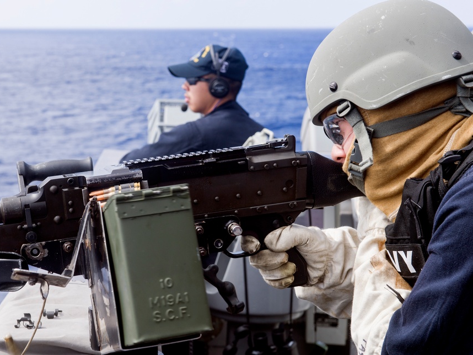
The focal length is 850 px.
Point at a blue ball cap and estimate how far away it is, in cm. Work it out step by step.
Location: (207, 64)
Edge pixels: (168, 67), (246, 62)
Apparent size = √((246 − 168)² + (67 − 62)²) = 78 px
Actual size ≈ 21.5 cm
Depth = focal length × actual size / apparent size = 850 × 21.5 / 78 = 234.3 cm
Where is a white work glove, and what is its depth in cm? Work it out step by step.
Location: (278, 254)
Edge pixels: (250, 257), (334, 247)
Apparent size = √((334 − 250)² + (257 − 247)²) = 85 px
Actual size ≈ 13.4 cm
Depth = focal length × actual size / apparent size = 850 × 13.4 / 85 = 134.0 cm
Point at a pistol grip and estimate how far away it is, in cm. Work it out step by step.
Location: (298, 267)
Edge pixels: (294, 248), (301, 285)
Apparent size = √((301 − 294)² + (285 − 248)²) = 38 px
Actual size ≈ 5.9 cm
Depth = focal length × actual size / apparent size = 850 × 5.9 / 38 = 132.0 cm
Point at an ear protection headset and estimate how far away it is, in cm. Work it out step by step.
Location: (219, 81)
Edge pixels: (212, 44), (219, 98)
Apparent size = √((219 − 212)² + (98 − 44)²) = 54 px
Actual size ≈ 14.7 cm
Depth = focal length × actual size / apparent size = 850 × 14.7 / 54 = 231.4 cm
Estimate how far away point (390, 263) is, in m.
1.19
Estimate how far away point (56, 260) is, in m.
1.22
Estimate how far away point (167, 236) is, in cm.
96.9
